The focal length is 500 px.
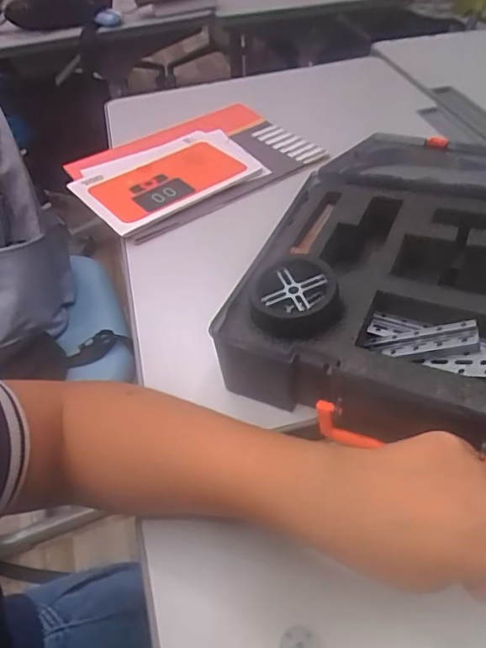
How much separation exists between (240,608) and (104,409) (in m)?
0.152

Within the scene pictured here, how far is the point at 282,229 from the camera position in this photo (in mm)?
443

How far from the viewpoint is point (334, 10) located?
1176 mm

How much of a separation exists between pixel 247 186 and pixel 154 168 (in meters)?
0.129

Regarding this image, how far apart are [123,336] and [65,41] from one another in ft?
2.457

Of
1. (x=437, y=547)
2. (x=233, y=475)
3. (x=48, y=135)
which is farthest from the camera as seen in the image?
(x=48, y=135)

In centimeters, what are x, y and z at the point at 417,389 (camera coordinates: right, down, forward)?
(10.9, 4.1, 31.1)

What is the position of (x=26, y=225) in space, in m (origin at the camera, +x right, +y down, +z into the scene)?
(-0.332, -0.150, 0.765)

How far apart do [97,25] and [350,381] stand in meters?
1.158

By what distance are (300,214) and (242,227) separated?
14.1 centimetres

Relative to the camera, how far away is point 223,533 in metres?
0.331

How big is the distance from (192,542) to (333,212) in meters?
0.302

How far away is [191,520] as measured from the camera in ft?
1.102

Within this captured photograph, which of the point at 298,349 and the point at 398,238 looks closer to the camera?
the point at 298,349

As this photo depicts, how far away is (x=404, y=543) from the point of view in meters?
0.246

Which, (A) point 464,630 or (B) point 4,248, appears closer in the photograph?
(A) point 464,630

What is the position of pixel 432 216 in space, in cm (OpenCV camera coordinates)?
(16.3, -9.2, 42.8)

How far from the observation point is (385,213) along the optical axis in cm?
43.9

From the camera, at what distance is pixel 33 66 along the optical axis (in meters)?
1.181

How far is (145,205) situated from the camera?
600 mm

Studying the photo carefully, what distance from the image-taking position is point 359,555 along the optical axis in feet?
0.825

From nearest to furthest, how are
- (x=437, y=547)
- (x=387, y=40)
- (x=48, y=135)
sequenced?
(x=437, y=547) < (x=387, y=40) < (x=48, y=135)

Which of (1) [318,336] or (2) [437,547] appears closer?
(2) [437,547]
